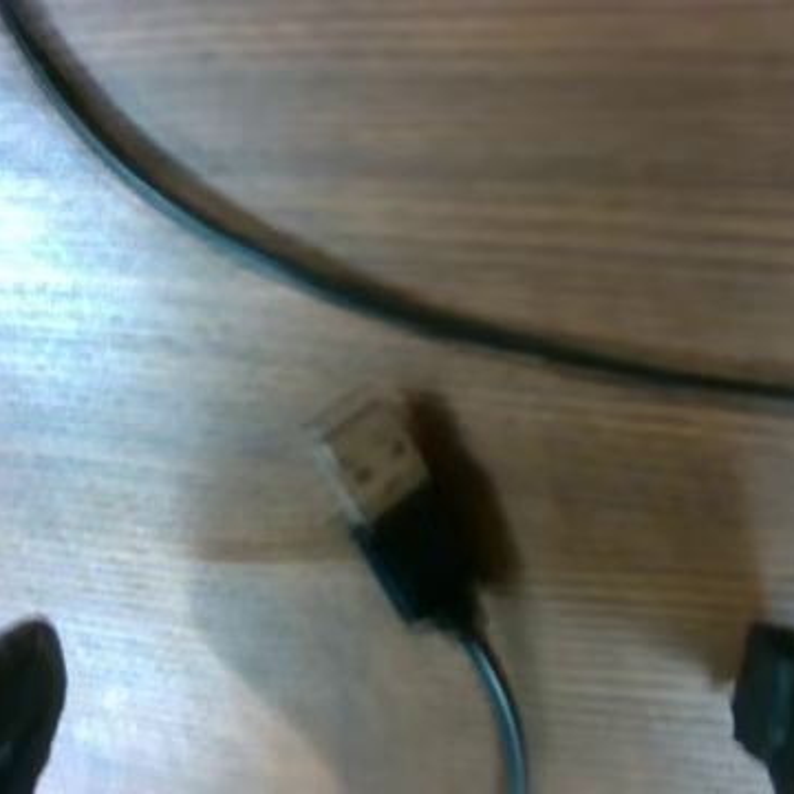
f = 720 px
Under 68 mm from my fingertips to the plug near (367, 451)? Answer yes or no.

Yes.

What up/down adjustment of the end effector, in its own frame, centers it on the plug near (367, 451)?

Up 23 mm.

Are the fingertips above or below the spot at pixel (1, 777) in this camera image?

Above.

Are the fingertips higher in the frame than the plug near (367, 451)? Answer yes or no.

No.

